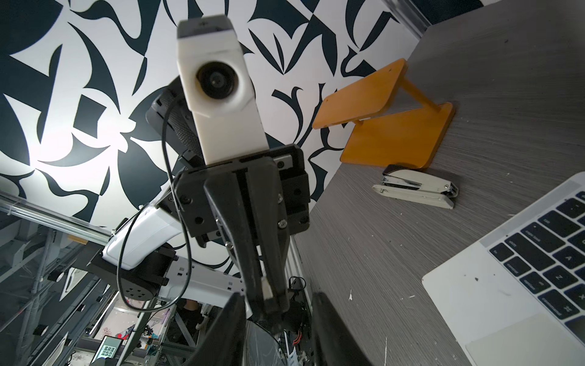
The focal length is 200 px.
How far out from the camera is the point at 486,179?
0.302 metres

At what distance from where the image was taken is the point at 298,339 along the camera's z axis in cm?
48.3

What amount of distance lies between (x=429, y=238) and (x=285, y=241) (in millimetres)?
319

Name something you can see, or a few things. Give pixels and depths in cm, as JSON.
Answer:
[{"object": "receiver", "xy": [267, 288], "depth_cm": 9.5}]

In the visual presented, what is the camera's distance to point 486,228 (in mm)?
279

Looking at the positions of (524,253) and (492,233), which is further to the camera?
(492,233)

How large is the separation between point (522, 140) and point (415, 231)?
0.185 meters

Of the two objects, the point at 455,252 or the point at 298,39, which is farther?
the point at 298,39

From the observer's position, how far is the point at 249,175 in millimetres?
128

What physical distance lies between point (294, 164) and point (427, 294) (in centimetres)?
30.4

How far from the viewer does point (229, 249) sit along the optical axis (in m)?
0.114

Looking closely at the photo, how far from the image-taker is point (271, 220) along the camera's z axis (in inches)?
4.43

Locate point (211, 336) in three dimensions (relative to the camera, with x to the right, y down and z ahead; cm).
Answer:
(-2.3, 4.6, 6.7)

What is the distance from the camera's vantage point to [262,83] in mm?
611

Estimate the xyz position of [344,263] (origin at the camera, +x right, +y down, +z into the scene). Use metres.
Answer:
(0.146, 0.171, 0.474)

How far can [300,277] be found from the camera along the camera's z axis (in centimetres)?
59.7

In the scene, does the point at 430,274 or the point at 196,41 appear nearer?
the point at 196,41

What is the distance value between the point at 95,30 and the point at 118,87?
11.9 centimetres
